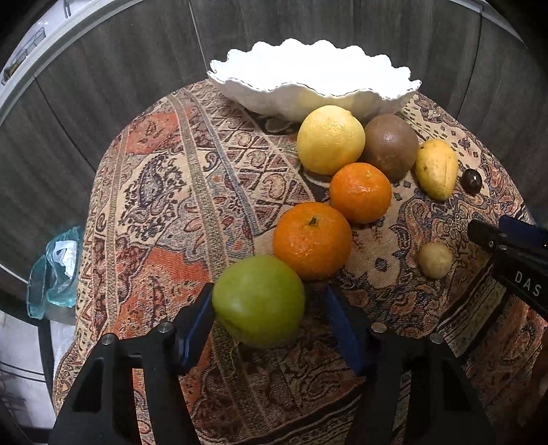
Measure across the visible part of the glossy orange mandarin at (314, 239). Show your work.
True span ≈ 4.7 cm
Edges: (283, 213), (344, 265)
Span in the image = sqrt((344 - 283)^2 + (265 - 213)^2) = 80 px
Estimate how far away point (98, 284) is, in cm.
13.9
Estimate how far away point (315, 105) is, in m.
0.159
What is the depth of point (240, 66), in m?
0.255
